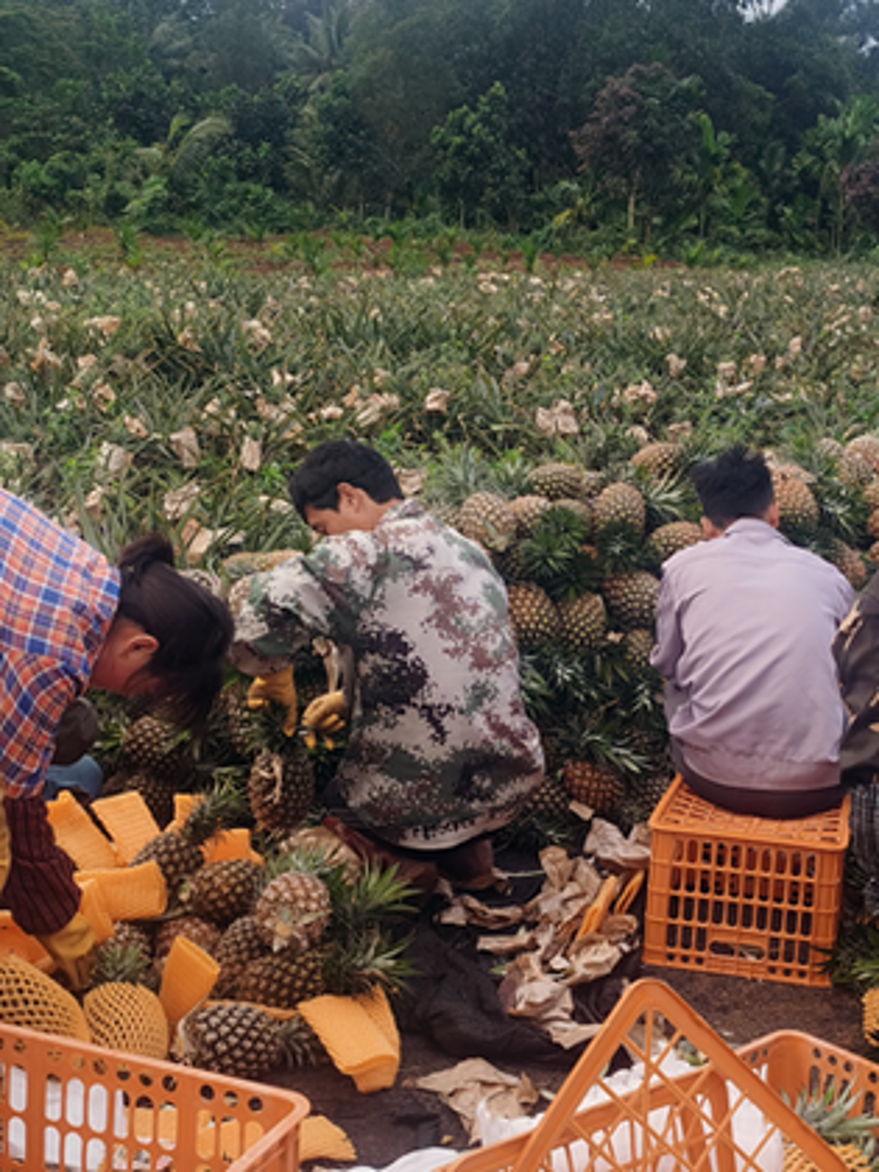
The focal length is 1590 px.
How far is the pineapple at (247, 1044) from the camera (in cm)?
333.2
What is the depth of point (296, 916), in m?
3.643
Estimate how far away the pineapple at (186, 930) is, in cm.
376.0
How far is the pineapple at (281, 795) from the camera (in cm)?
425.8
